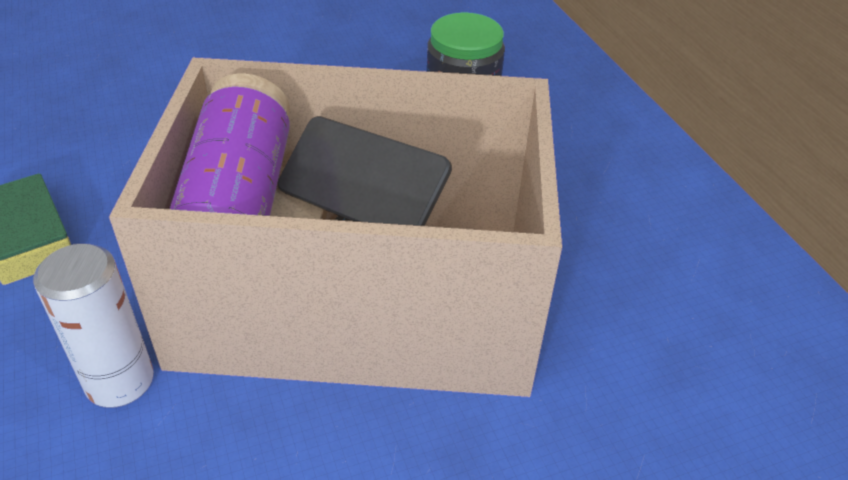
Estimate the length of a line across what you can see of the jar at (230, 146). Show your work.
True span ≈ 6.7 cm
Opposite edges: (193, 138), (282, 158)
Span in the image = √((282 - 193)² + (158 - 138)²) = 91 px
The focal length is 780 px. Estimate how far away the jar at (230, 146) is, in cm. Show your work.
Distance from the camera = focal length · true span / span in the image = 780 · 6.7 / 91 = 57.4 cm
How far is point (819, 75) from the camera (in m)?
2.718
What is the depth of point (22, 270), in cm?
69.9
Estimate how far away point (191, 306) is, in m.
0.580
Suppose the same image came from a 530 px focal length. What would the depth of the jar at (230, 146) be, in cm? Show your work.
Distance from the camera = focal length · true span / span in the image = 530 · 6.7 / 91 = 39.0 cm
